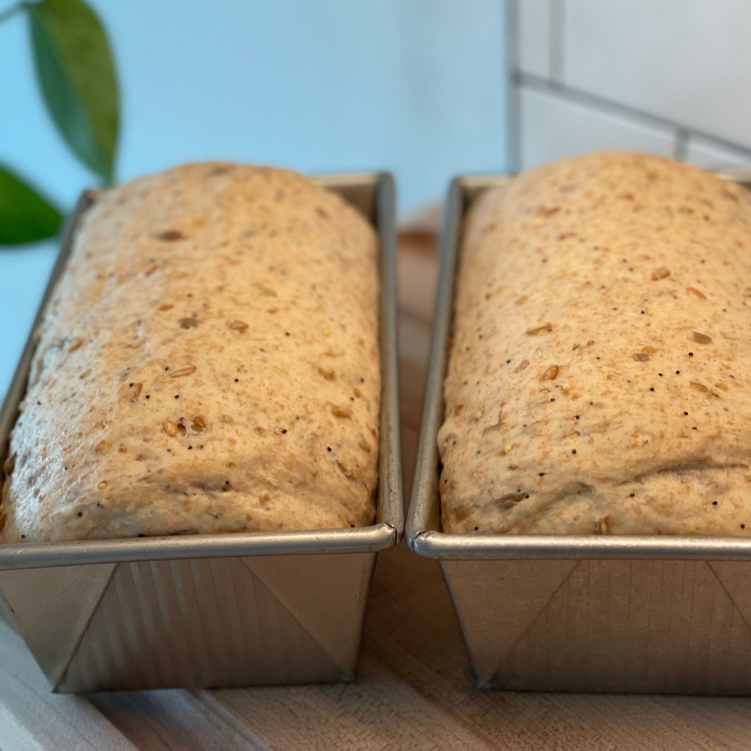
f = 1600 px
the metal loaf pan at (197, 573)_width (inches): 5.0
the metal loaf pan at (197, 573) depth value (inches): 18.0
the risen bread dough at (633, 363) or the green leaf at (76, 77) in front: risen bread dough
